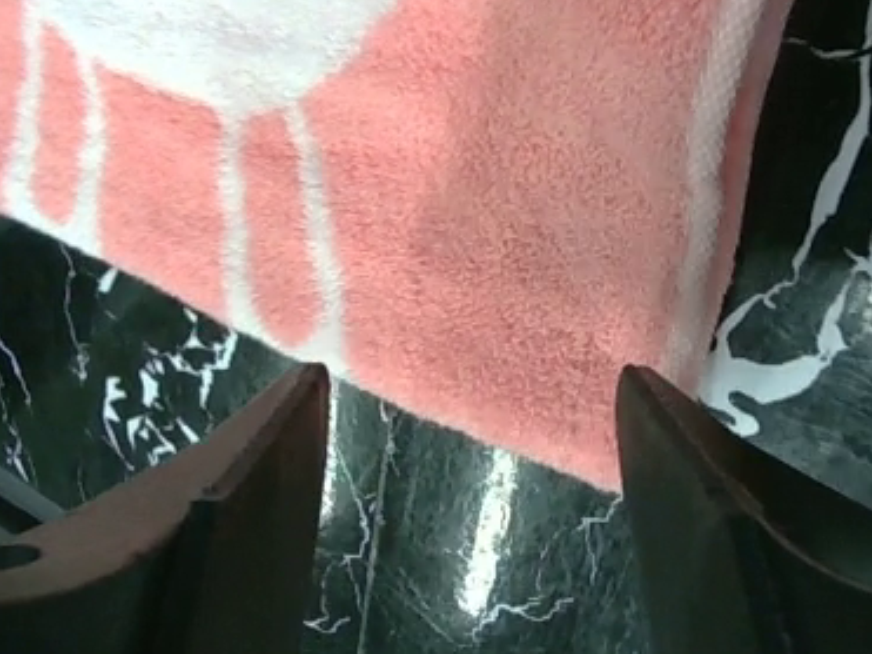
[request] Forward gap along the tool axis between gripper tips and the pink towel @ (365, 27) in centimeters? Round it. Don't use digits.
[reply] Five centimetres
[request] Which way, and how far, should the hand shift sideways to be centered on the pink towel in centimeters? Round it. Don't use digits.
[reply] Left by two centimetres
